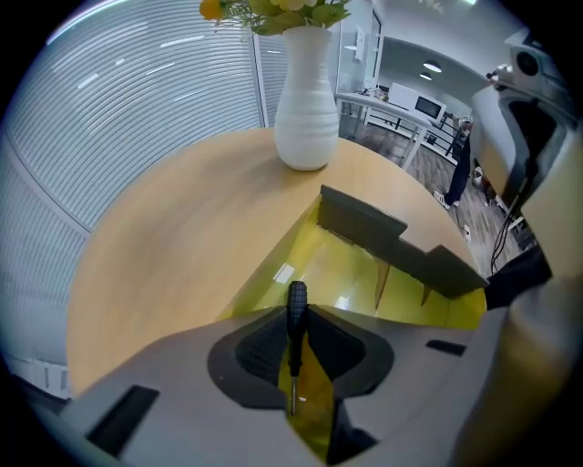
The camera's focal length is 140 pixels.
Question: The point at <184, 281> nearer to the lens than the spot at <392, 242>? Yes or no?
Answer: no

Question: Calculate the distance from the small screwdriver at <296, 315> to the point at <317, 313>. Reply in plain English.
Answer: ~23 mm

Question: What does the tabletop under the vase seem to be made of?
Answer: Light-coloured wood or wood laminate

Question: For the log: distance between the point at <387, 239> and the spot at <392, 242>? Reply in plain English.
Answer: ~5 mm

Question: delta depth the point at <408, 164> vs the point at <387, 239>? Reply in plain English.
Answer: 1030 mm more distance.

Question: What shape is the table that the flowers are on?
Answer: Round

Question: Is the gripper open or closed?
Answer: The gripper is closed around the tool it is holding.

